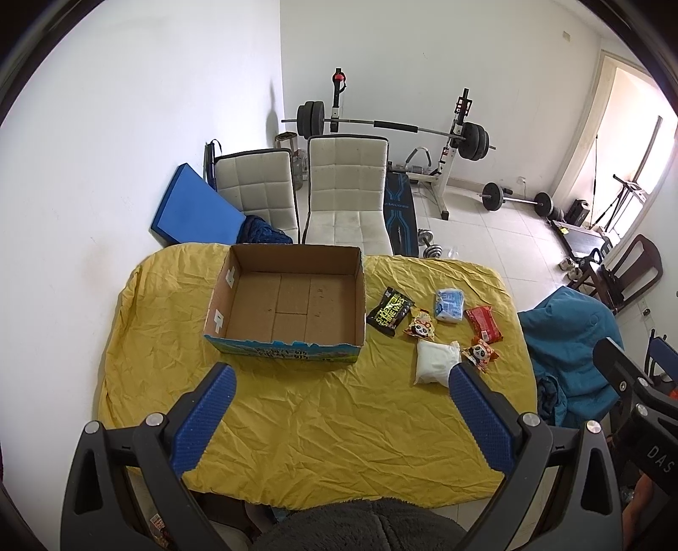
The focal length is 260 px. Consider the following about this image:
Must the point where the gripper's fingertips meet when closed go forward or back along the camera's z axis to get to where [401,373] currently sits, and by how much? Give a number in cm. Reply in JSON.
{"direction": "forward", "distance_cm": 39.8}

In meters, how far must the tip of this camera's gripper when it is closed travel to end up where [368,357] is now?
0.442

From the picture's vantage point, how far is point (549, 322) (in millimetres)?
623

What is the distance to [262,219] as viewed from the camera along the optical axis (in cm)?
117.0

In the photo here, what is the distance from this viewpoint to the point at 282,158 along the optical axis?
992 mm

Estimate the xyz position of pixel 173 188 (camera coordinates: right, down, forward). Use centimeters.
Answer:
(-60.5, -35.4, 72.6)

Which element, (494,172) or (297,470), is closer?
(297,470)

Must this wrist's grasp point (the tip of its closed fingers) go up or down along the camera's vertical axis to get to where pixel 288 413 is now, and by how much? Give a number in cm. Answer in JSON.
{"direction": "down", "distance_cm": 22.6}

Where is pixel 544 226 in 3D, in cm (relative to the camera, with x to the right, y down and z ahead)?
(217.6, -65.4, 206.1)

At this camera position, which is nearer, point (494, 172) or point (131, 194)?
point (131, 194)

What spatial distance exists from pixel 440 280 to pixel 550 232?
2.401 metres

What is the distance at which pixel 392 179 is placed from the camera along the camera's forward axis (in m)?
1.932

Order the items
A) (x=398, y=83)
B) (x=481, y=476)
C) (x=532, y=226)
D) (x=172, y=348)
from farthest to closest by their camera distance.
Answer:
1. (x=532, y=226)
2. (x=398, y=83)
3. (x=172, y=348)
4. (x=481, y=476)

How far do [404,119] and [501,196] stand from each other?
1109mm

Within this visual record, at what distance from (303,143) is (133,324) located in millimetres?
1992

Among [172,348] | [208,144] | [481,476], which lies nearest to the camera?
[481,476]

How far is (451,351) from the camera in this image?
1.751 ft

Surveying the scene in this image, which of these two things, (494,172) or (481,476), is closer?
(481,476)

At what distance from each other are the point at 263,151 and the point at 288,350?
0.908 meters

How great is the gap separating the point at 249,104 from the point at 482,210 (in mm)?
2147

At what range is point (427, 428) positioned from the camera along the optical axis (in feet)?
1.489

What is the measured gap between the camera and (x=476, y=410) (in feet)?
0.270

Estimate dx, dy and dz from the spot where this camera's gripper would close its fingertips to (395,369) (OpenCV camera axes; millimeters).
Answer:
(119, 147, 403)

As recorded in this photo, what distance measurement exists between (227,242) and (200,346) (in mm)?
615

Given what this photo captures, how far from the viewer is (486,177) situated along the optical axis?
2.127 m

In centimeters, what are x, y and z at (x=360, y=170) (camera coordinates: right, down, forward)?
(9.4, -58.0, 117.5)

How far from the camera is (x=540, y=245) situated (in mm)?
1873
